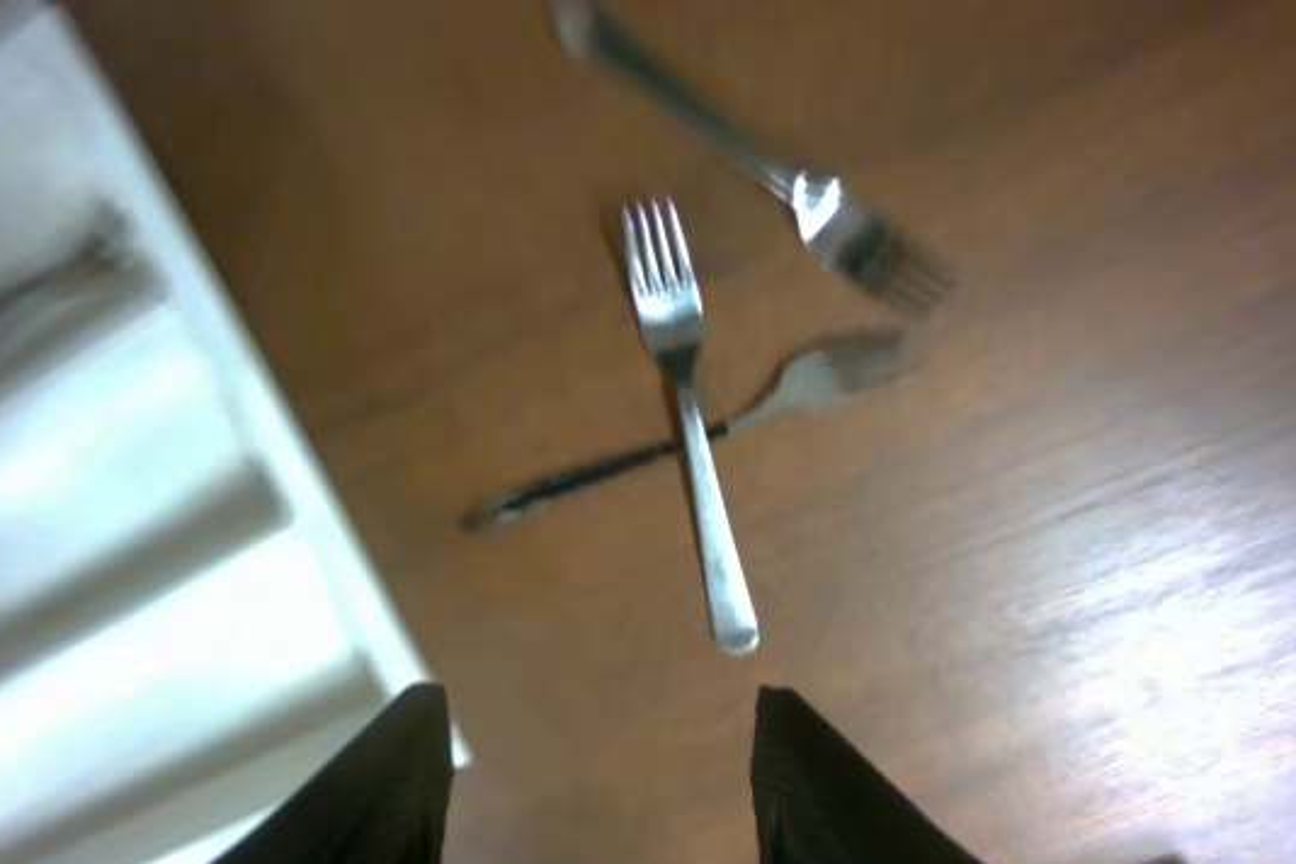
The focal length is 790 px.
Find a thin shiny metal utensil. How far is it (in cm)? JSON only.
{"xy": [661, 277], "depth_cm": 32.3}
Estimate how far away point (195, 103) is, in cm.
33.9
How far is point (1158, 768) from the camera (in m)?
0.325
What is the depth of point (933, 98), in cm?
30.1
